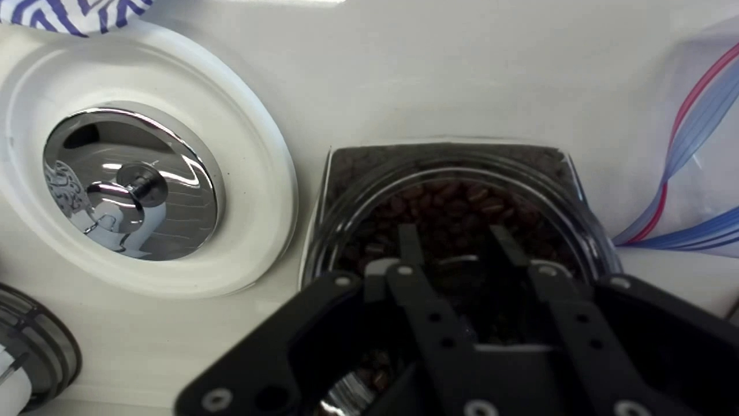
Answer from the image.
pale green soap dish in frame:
0
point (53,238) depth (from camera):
0.338 metres
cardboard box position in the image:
not in frame
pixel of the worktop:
(462,58)
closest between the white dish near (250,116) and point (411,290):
point (411,290)
